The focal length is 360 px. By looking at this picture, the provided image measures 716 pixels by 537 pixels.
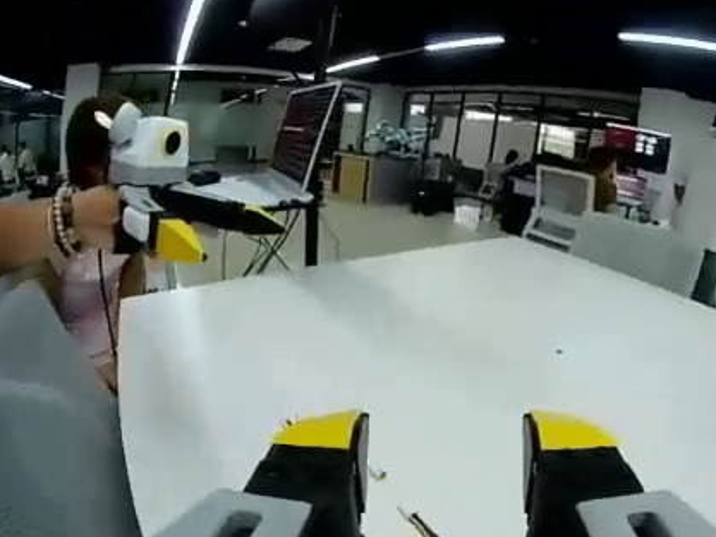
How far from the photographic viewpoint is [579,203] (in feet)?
6.599

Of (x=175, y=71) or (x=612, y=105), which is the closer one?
(x=612, y=105)

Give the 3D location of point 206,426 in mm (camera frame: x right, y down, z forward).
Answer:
(-169, 164, 338)

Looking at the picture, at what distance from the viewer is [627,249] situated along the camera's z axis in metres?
0.878

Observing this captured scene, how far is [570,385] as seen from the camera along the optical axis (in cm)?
41.1

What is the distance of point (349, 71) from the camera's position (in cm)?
539.5

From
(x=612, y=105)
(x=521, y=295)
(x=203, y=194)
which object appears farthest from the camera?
(x=612, y=105)

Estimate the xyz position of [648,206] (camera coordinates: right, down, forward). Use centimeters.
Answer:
(245.6, -53.5, 234.7)

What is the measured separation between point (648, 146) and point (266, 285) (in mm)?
3170

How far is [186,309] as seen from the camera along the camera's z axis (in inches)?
22.30

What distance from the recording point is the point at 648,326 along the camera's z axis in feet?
1.817

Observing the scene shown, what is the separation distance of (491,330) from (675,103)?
213.26 inches

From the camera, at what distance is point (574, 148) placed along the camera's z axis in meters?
4.344

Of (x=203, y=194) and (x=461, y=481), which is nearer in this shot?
(x=461, y=481)

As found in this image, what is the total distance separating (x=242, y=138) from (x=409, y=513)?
19.961ft

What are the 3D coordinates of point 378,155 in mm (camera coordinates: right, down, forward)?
(265, -1657, 5144)

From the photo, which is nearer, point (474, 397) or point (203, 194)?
point (203, 194)

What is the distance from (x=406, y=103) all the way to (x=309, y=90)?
5.155m

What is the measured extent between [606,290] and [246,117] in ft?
19.422

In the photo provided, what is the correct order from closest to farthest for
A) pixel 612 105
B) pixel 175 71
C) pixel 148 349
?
1. pixel 148 349
2. pixel 612 105
3. pixel 175 71

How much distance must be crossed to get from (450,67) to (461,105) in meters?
0.650

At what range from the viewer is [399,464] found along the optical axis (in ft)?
1.015

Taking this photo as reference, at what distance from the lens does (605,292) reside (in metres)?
0.724
